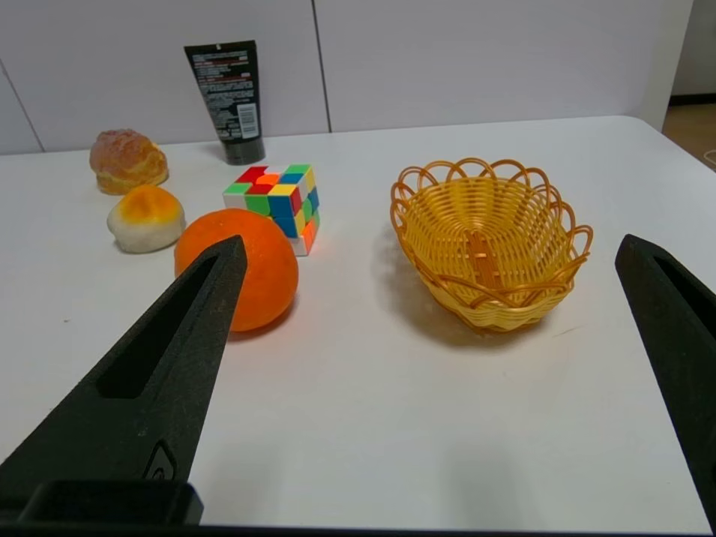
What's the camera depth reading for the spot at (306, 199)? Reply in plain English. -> The distance from the camera to the spot at (306, 199) comes out to 398 mm.
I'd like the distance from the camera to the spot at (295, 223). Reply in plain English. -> The spot at (295, 223) has a depth from the camera of 379 mm.
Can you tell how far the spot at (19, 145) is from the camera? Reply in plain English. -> The depth of the spot at (19, 145) is 705 mm.
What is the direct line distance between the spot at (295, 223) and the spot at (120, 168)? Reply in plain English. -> Measured in 3D, the distance from the spot at (295, 223) to the spot at (120, 168) is 264 mm.
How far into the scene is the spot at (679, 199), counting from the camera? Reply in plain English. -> The spot at (679, 199) is at a depth of 422 mm.
